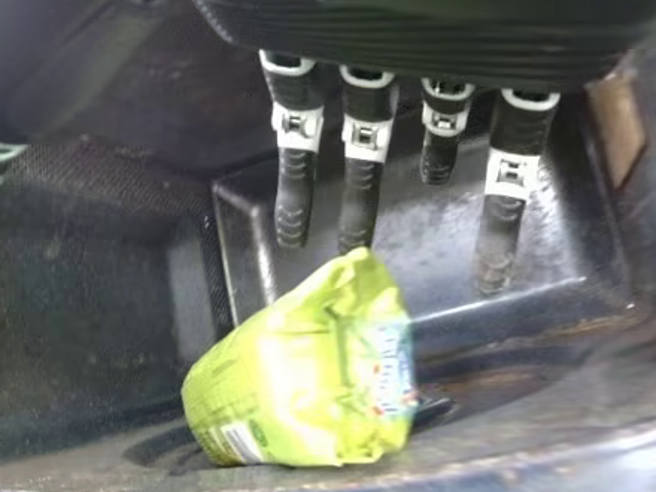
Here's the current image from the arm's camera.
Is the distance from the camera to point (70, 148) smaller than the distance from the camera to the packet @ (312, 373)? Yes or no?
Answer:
No
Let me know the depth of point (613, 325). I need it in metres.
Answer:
0.304 metres
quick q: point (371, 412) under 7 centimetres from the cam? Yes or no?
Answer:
No
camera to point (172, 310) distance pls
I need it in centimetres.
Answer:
39.3 centimetres
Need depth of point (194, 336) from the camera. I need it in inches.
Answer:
15.8 inches
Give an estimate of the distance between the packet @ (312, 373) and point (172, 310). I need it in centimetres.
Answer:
27.3 centimetres
